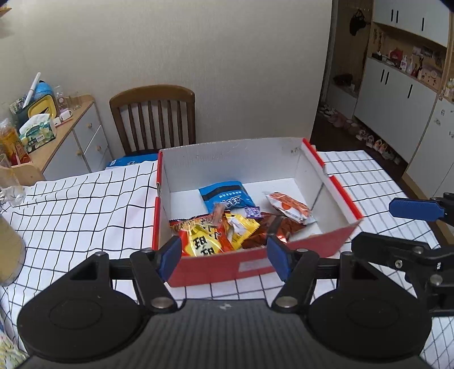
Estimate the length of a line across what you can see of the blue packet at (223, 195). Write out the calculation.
True size: about 8.4 cm
Opposite edges: (203, 199), (247, 192)
Size in pixels = sqrt((247 - 203)^2 + (199 - 192)^2) = 45 px
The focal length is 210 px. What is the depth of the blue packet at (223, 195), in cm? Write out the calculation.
Distance from the camera = focal length * true size / size in pixels = 210 * 8.4 / 45 = 39.2 cm
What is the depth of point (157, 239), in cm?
23.6
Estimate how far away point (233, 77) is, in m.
0.975
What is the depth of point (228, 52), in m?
0.875
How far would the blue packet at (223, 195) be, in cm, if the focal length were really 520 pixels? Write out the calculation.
Distance from the camera = focal length * true size / size in pixels = 520 * 8.4 / 45 = 97.1 cm
